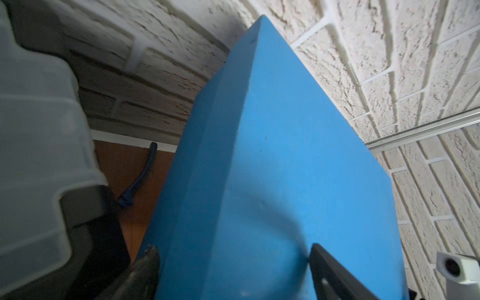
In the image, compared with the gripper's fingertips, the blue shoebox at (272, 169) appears higher.
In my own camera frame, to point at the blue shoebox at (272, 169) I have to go up.
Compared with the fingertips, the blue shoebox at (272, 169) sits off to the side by 2cm right.
